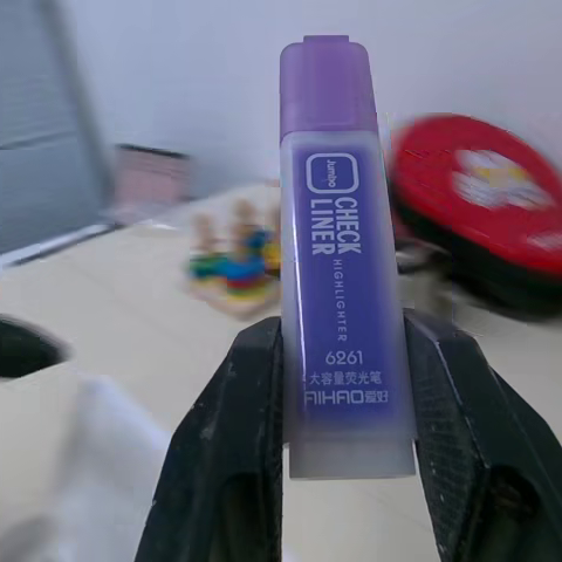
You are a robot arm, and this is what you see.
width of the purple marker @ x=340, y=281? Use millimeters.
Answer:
24 mm.
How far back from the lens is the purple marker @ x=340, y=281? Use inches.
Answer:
3.6 in.
